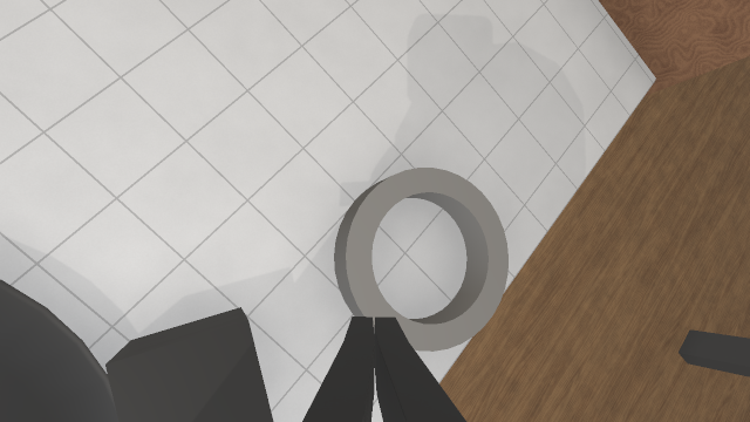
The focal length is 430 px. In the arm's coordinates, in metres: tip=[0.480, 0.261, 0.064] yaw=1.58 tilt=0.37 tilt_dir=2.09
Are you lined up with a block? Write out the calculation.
Block: at (191, 374)
Spot straight below the gripper: (312, 309)
Error right in the image ~ -0.060 m
Error up in the image ~ -0.017 m
Image right, in the arm's axes = (cos(yaw), sin(yaw)) = (cos(1.58), sin(1.58)) = (-0.009, 1.000)
Image up, in the arm's axes = (-sin(yaw), cos(yaw)) = (-1.000, -0.009)
Move = error right * image right + error up * image up = -0.060 * (-0.009, 1.000) + (-0.017) * (-1.000, -0.009) = (0.018, -0.060) m
New position = tip + move = (0.480, 0.261) + (0.018, -0.060) = (0.498, 0.201) m
Distance to move = sqrt(0.018**2 + (-0.060)**2) = 0.063 m
Lined up (within 0.02 m)? 0.063 >= 0.02, so no
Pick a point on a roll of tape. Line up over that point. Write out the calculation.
Roll of tape: at (477, 242)
Spot straight below the gripper: (312, 309)
Error right in the image ~ 0.101 m
Error up in the image ~ 0.040 m
Image right, in the arm's axes = (cos(yaw), sin(yaw)) = (cos(1.58), sin(1.58)) = (-0.009, 1.000)
Image up, in the arm's axes = (-sin(yaw), cos(yaw)) = (-1.000, -0.009)
Move = error right * image right + error up * image up = 0.101 * (-0.009, 1.000) + 0.040 * (-1.000, -0.009) = (-0.041, 0.101) m
New position = tip + move = (0.480, 0.261) + (-0.041, 0.101) = (0.439, 0.362) m
Distance to move = sqrt((-0.041)**2 + 0.101**2) = 0.109 m
Lined up already (within 0.02 m)? 0.109 >= 0.02, so no
